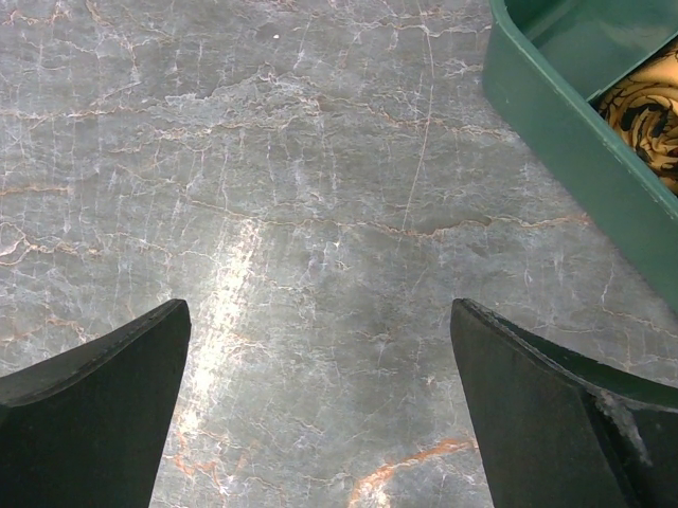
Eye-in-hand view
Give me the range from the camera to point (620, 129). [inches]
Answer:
It's about 8.6 inches away.
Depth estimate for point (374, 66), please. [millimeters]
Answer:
The camera is 260 millimeters from point (374, 66).
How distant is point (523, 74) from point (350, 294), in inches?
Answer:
I'd say 5.4 inches.
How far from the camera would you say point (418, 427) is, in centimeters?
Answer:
24.8 centimeters.
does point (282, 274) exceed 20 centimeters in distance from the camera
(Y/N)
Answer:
Y.
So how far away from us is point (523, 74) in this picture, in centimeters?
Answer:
Its depth is about 18.1 centimeters.
